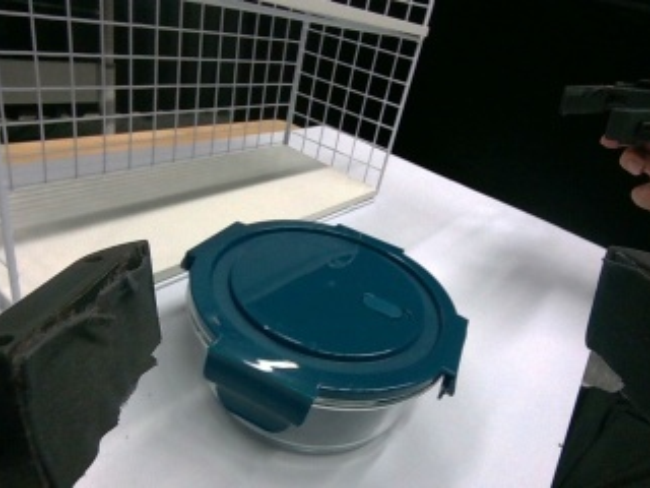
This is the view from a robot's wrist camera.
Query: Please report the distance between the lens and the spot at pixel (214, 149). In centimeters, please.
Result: roughly 53.5 cm
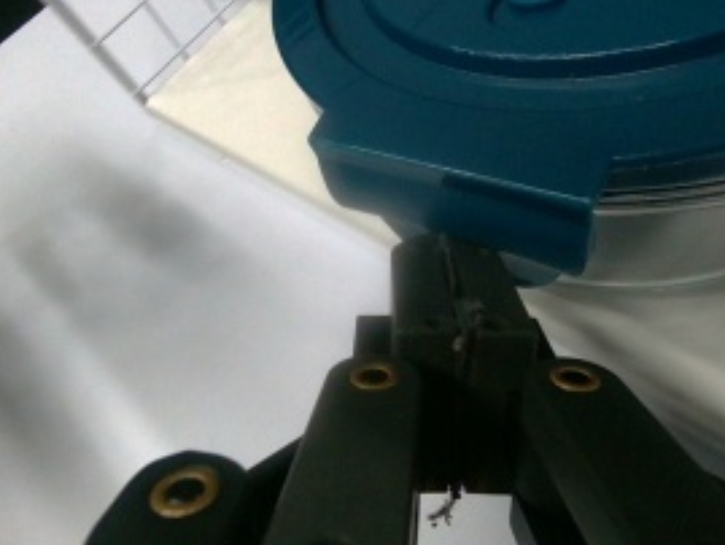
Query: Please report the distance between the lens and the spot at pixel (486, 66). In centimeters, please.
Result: roughly 9.2 cm
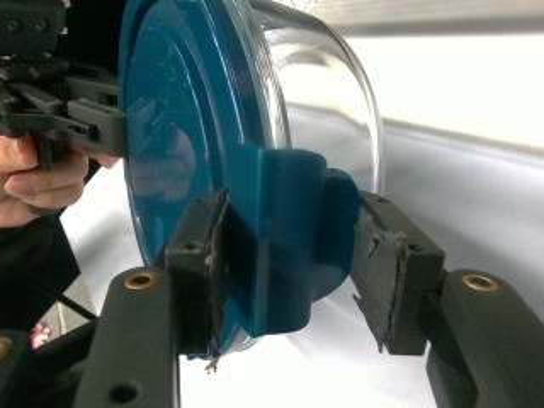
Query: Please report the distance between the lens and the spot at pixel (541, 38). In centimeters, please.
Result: roughly 22.1 cm
